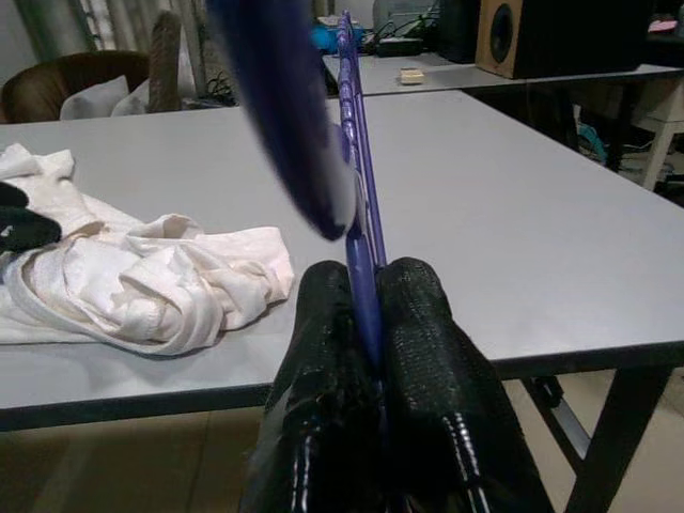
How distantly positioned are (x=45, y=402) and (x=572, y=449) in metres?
0.43

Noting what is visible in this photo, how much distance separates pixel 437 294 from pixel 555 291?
240mm

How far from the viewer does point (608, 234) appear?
34.6 centimetres

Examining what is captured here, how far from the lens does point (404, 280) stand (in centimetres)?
8.1

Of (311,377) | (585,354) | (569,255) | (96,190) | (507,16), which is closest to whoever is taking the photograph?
(311,377)

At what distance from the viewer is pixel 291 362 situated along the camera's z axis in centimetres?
6.4

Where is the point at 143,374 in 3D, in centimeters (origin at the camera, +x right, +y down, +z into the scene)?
(-10.6, 6.4, 23.1)

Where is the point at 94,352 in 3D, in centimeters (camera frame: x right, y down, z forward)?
(-14.0, 5.5, 24.3)

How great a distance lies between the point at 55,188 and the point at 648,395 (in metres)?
0.56

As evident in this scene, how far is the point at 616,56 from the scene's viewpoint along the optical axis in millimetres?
859

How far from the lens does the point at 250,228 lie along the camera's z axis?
363mm

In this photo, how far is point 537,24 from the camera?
0.82 m

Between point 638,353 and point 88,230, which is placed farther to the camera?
point 88,230

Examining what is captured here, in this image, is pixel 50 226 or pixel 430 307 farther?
pixel 50 226

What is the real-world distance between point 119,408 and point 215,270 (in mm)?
90

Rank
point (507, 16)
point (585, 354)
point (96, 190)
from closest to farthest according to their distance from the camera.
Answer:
point (585, 354) → point (96, 190) → point (507, 16)

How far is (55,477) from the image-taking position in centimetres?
95.1

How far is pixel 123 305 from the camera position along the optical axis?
0.812ft

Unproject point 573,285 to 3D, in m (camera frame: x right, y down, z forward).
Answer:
(0.152, 0.022, 0.290)

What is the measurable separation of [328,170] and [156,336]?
211mm

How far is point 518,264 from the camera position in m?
0.31

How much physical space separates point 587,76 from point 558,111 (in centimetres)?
14.3
